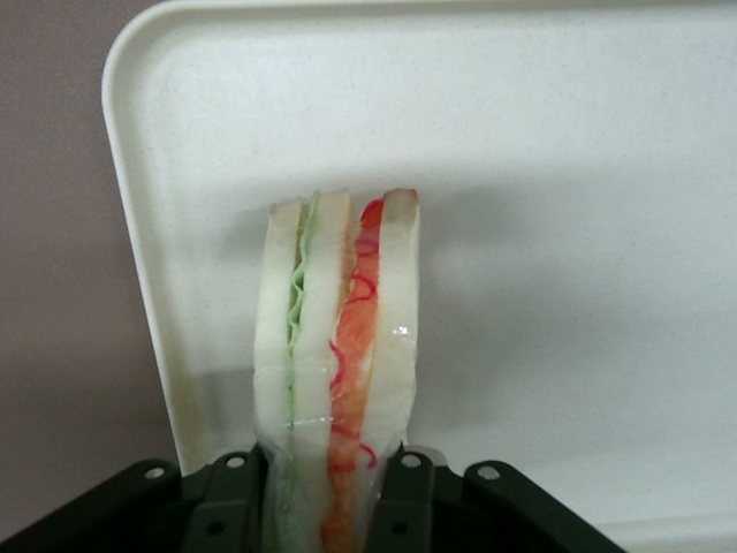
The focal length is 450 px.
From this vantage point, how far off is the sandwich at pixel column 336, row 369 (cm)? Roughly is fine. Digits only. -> 12
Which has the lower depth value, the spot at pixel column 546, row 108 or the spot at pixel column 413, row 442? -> spot at pixel column 546, row 108
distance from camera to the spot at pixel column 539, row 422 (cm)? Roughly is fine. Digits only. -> 22
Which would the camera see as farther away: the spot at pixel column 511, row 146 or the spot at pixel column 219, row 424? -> spot at pixel column 219, row 424
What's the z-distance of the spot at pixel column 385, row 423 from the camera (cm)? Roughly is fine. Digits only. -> 12
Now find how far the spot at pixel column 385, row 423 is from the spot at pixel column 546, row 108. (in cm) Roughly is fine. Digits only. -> 13
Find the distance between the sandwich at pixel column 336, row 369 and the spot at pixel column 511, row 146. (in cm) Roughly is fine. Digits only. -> 11
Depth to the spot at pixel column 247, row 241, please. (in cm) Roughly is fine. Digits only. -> 18
